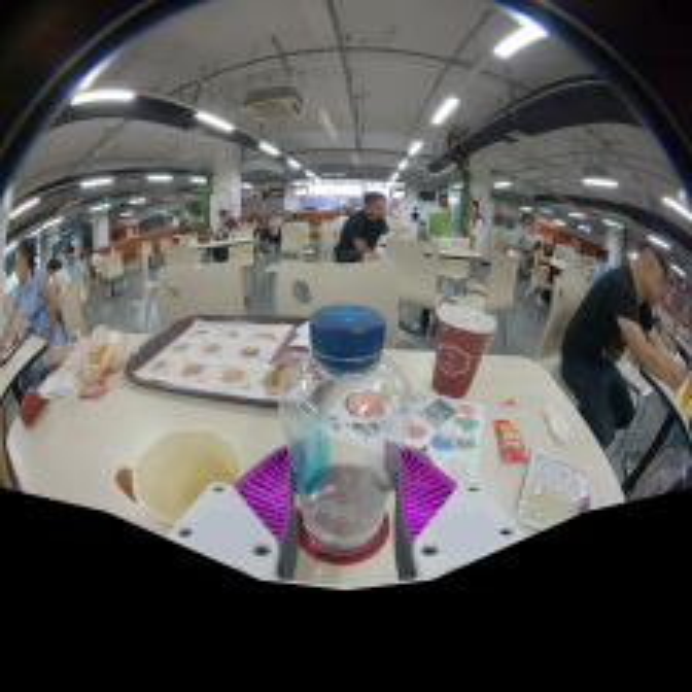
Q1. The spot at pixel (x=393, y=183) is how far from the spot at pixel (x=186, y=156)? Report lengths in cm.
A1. 555.6 cm or so.

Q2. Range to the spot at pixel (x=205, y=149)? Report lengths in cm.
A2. Approximately 433.7 cm.

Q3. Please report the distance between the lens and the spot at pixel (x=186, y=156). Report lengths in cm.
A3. It's 433.6 cm away.

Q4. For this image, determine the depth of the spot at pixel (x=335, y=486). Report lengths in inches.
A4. The spot at pixel (x=335, y=486) sits about 4.2 in away.

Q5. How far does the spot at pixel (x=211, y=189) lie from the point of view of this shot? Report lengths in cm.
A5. About 498.9 cm from the camera.

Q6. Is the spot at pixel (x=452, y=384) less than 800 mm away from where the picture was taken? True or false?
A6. true

